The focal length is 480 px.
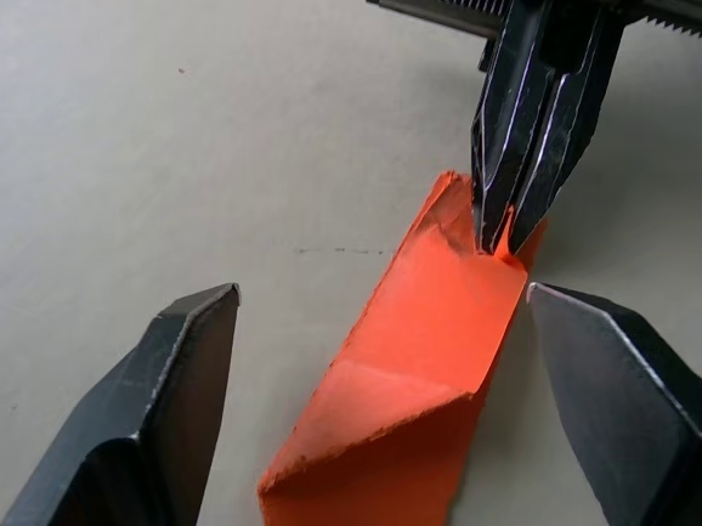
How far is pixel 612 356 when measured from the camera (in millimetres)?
69

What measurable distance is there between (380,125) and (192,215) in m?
0.07

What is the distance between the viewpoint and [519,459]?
0.11m

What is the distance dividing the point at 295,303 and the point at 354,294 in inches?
0.63

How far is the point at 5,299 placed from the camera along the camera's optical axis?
0.403ft

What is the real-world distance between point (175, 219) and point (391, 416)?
8.6 cm

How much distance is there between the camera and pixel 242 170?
15.4 cm

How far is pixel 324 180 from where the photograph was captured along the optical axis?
15.5 cm

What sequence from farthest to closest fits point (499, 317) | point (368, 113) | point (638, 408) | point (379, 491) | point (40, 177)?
1. point (368, 113)
2. point (40, 177)
3. point (499, 317)
4. point (379, 491)
5. point (638, 408)

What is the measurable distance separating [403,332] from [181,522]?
68 millimetres

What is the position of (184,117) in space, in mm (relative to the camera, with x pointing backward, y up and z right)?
(-165, 50, -58)

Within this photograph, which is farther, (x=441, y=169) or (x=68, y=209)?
(x=441, y=169)

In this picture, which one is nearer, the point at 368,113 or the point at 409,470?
the point at 409,470

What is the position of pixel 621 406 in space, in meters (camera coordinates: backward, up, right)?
(-0.067, -0.020, 0.038)

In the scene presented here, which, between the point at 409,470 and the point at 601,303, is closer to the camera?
the point at 601,303

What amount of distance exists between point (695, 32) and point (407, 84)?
90 mm

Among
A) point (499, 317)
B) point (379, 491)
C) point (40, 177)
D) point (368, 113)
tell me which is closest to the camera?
point (379, 491)

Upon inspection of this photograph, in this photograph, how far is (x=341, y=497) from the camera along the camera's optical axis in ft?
0.32

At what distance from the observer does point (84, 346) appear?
0.386 ft

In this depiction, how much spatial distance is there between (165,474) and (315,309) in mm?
72

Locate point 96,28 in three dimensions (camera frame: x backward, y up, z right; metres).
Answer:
(-0.187, 0.092, -0.100)

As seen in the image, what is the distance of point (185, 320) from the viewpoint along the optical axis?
7.1cm

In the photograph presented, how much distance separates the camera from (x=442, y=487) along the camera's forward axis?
10.3 centimetres
